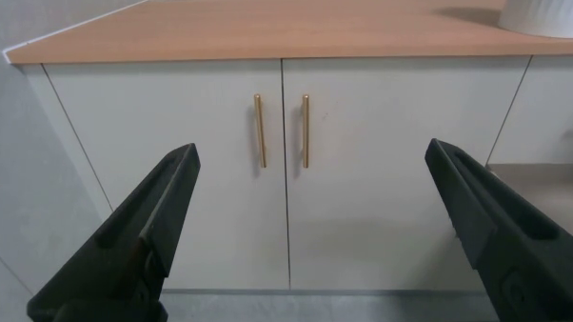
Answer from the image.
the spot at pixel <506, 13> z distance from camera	50.2 cm
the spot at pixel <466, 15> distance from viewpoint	62.1 cm
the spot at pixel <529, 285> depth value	7.1 cm
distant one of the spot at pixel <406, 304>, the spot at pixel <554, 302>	the spot at pixel <406, 304>
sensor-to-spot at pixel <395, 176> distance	60.1 cm
